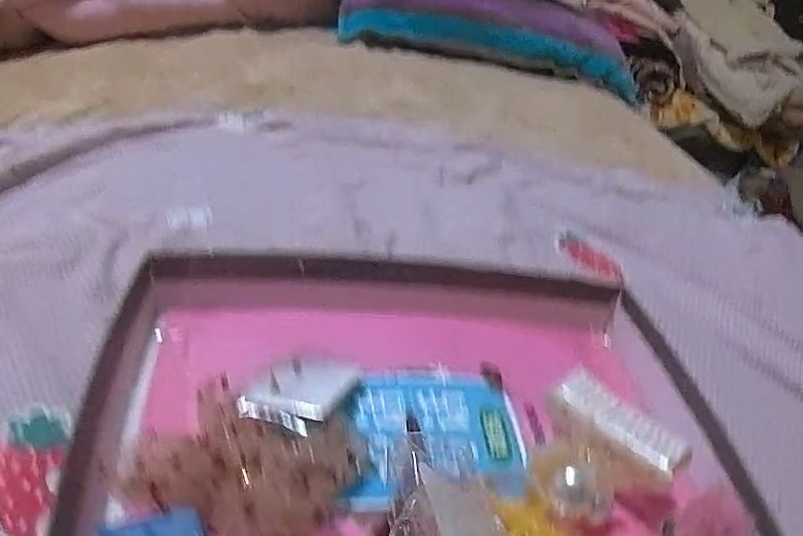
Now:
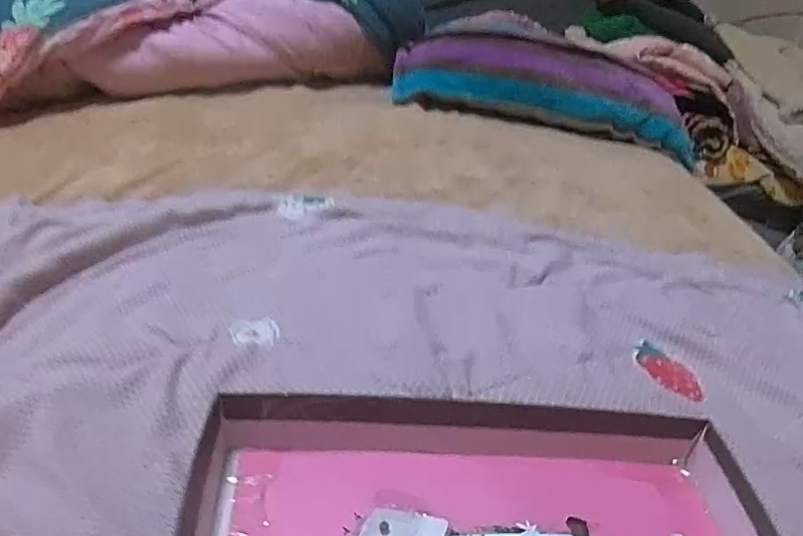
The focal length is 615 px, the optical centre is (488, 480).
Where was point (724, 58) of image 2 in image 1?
[673, 7]
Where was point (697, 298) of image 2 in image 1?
[625, 203]
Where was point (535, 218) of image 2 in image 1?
[469, 135]
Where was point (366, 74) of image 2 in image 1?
[314, 17]
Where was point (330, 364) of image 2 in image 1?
[258, 240]
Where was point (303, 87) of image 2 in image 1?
[251, 30]
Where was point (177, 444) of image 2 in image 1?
[109, 308]
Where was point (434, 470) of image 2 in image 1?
[351, 324]
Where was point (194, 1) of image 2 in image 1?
out of view
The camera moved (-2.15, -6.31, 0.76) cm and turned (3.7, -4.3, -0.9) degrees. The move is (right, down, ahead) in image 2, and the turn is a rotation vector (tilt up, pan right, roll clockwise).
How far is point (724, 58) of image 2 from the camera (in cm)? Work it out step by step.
In image 1: (673, 7)
Lens distortion: too large to triangulate
Depth: about 139.6 cm
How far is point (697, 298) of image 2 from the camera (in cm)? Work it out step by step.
In image 1: (625, 203)
Lens distortion: too large to triangulate
Depth: about 58.4 cm
